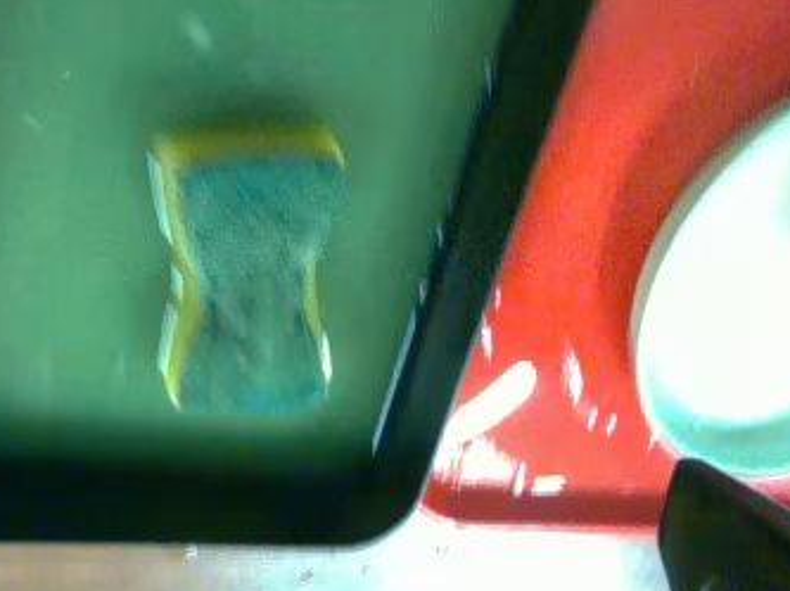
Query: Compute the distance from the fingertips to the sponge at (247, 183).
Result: 14.6 centimetres in a straight line.
